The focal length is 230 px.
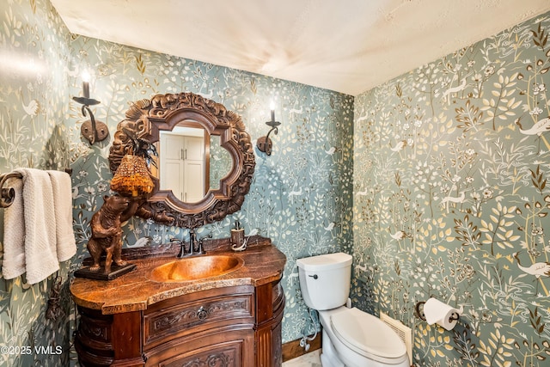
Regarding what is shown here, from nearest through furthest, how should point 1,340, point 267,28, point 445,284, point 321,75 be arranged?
point 1,340
point 267,28
point 445,284
point 321,75

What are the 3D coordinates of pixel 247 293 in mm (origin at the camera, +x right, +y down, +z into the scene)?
(-134, 543, 1143)

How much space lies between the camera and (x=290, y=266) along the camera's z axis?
1886mm

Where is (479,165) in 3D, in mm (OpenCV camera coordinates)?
(1196, -106, 1356)

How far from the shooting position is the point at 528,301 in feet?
3.84

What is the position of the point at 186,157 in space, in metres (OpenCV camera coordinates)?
(-0.59, -0.17, 1.53)

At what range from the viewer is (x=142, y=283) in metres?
1.08

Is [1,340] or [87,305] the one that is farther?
[87,305]

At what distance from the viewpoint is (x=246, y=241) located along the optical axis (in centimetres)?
162

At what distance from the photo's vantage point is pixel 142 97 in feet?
4.69

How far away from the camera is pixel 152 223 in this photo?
4.76 feet

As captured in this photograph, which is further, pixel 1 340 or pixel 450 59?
pixel 450 59

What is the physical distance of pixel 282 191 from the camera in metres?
1.84

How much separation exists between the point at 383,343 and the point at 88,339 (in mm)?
1578

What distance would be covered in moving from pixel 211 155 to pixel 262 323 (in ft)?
3.49

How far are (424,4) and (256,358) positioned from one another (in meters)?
1.91

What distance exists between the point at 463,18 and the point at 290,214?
1.54m

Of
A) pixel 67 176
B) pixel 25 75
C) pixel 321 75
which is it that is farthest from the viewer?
pixel 321 75

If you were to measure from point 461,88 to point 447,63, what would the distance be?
20cm

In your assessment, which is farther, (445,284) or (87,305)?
(445,284)

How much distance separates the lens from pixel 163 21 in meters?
1.21

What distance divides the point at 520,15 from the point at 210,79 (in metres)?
1.74

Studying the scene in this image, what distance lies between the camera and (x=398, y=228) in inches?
70.6
